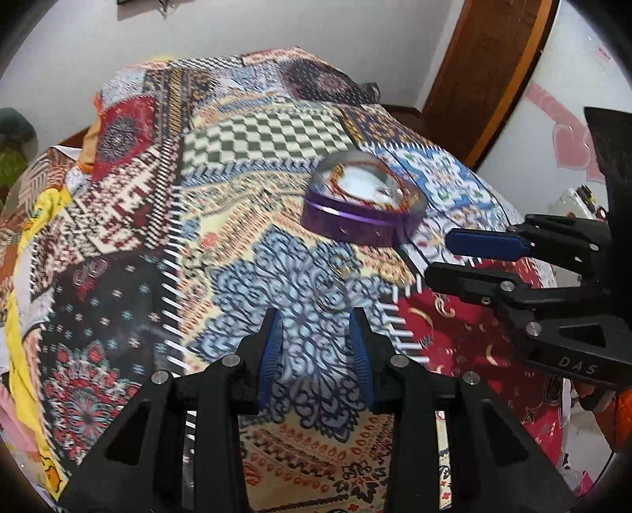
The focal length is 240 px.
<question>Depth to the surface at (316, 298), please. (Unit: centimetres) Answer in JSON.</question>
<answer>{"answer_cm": 14.6}</answer>
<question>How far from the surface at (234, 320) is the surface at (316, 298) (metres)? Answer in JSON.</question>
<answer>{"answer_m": 0.053}</answer>
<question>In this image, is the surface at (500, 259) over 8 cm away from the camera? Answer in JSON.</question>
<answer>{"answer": true}</answer>
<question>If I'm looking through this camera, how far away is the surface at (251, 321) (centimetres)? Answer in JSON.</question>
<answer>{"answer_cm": 13.9}</answer>
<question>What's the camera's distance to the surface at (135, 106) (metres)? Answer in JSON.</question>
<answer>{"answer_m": 0.346}</answer>
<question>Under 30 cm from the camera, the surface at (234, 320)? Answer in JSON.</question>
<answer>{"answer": true}</answer>
